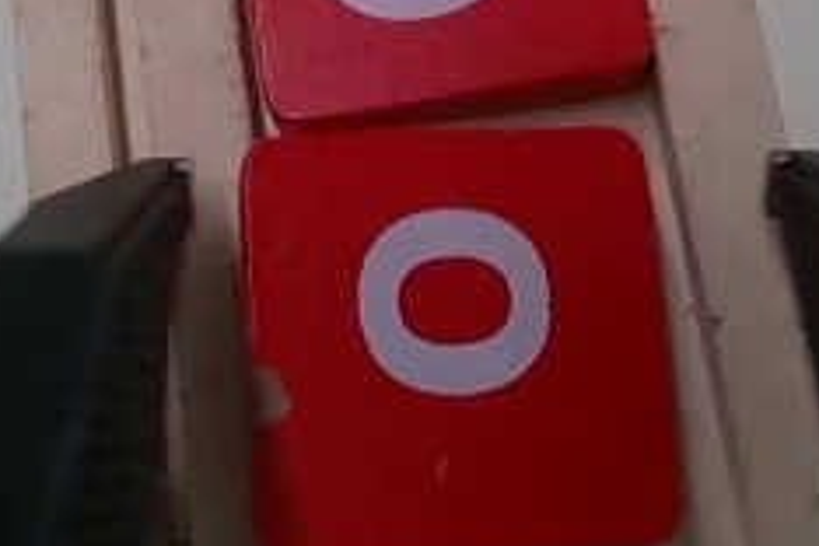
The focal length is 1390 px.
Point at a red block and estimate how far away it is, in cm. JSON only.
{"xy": [453, 285], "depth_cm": 9.9}
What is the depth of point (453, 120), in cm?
10.7
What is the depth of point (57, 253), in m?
0.087
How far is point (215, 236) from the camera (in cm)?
10.8
